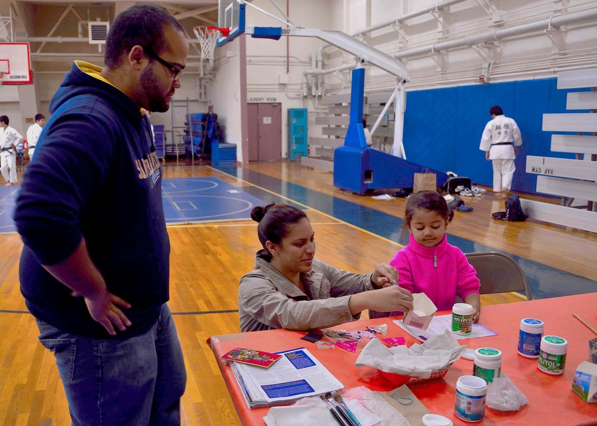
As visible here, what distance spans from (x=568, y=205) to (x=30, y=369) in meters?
7.58

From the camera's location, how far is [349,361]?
167 centimetres

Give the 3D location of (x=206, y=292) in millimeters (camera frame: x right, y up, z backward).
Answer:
(-852, -741, -4750)

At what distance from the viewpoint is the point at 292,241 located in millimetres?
2195

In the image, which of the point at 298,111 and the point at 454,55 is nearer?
the point at 454,55

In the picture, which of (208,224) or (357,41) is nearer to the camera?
(208,224)

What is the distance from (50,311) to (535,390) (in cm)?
142

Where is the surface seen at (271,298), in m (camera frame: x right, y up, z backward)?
(-0.11, -0.34, -2.03)

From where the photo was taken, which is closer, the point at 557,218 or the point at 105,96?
the point at 105,96

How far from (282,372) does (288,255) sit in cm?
70

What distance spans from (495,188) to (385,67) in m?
3.34

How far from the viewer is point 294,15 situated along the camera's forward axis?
18719mm

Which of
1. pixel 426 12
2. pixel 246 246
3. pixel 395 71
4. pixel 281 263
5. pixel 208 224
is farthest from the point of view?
pixel 426 12

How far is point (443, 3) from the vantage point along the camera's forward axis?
11.8m

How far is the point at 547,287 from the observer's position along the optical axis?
15.7 ft

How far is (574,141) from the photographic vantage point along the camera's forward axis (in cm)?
712

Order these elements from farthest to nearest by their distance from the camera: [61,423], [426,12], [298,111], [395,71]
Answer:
[298,111] → [426,12] → [395,71] → [61,423]

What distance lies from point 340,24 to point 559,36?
33.2 feet

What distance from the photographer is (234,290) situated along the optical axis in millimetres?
4820

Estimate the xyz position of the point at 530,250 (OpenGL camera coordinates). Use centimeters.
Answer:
(276, -45, -609)

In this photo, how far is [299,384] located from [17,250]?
582cm

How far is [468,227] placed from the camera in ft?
24.2

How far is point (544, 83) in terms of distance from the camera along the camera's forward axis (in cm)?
965
